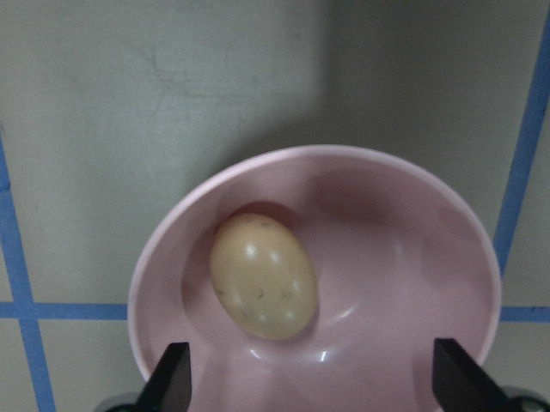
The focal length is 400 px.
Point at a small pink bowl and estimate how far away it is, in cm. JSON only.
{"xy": [401, 253], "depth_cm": 17.8}
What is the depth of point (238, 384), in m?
0.19
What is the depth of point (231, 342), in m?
0.19
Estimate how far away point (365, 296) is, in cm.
19.2
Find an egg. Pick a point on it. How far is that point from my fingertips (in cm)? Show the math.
Where the fingertips would meet: pixel (308, 349), depth ≈ 16.0 cm
Egg: pixel (262, 274), depth ≈ 15.8 cm
Forward = object depth - fingertip depth = 15.8 - 16.0 = -0.2 cm
Right of the fingertips ≈ -1.8 cm
Down from the fingertips ≈ -3.1 cm
Total distance = √(forward² + right² + down²) = √((-0.2)² + (-1.8)² + (-3.1)²) = 3.6 cm
